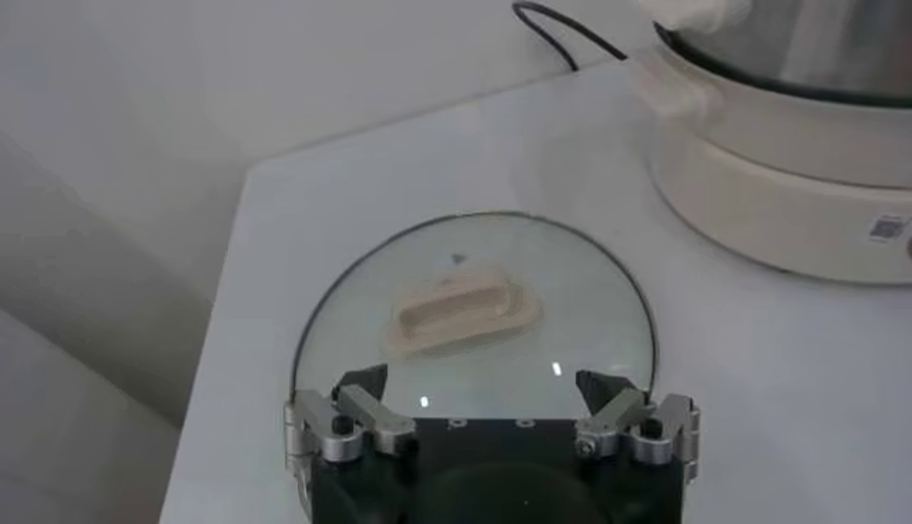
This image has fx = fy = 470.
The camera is 307mm above the work surface.
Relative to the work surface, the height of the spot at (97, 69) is 158mm.
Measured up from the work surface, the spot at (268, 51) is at 125mm.
